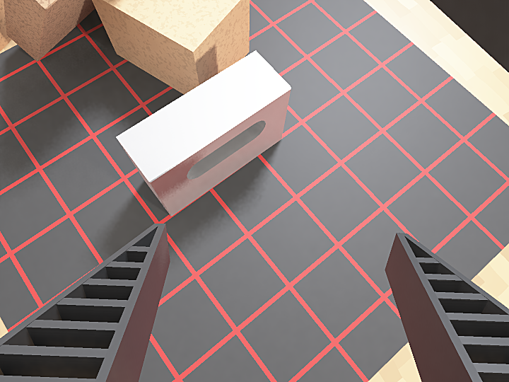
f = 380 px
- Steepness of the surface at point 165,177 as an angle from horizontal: 89°
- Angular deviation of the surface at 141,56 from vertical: 0°
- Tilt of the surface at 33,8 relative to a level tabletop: 90°
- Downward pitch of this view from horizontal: 69°
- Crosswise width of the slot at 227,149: 17 millimeters
